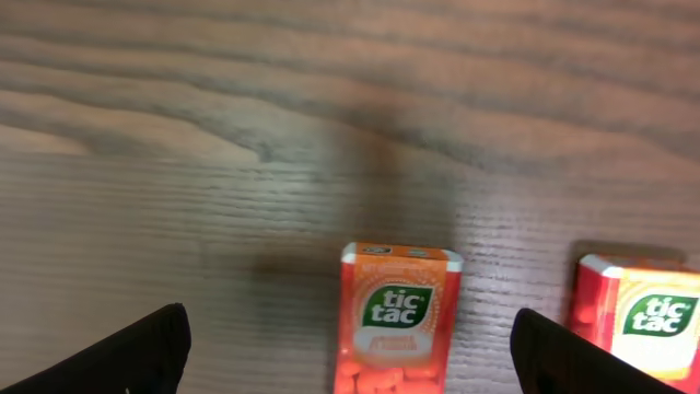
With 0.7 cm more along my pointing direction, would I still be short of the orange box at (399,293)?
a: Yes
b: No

a: Yes

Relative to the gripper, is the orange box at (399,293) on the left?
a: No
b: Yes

a: No

